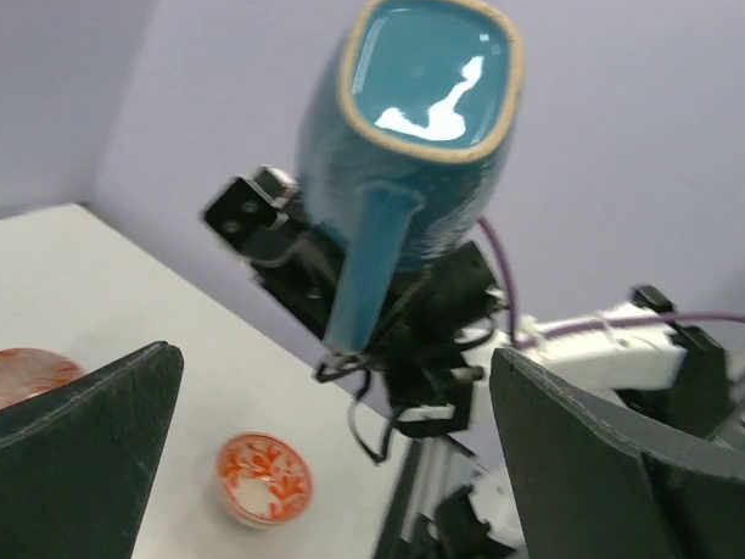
- left or right from the gripper to the light-blue mug at (408,122): right
- fingertip advance needed to reach the light-blue mug at (408,122) (inches): 1.7
